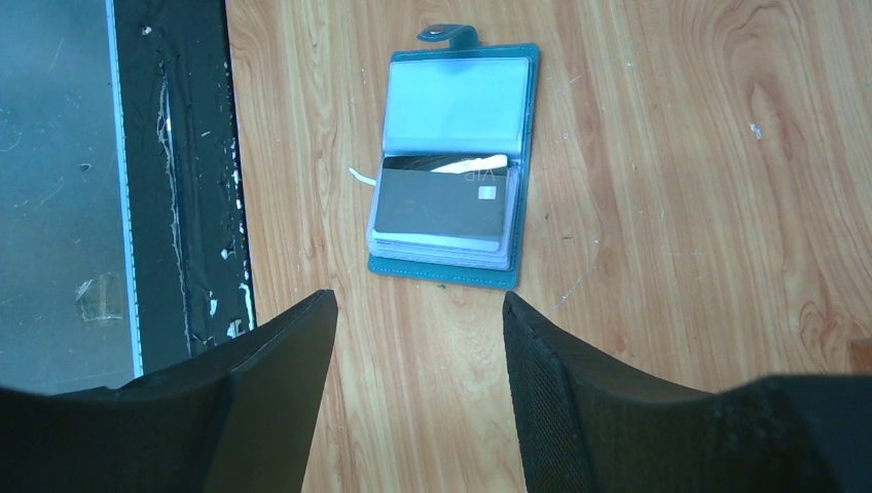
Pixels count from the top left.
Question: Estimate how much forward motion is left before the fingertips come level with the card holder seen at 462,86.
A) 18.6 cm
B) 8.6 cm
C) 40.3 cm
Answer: A)

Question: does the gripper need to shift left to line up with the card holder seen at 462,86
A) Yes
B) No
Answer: B)

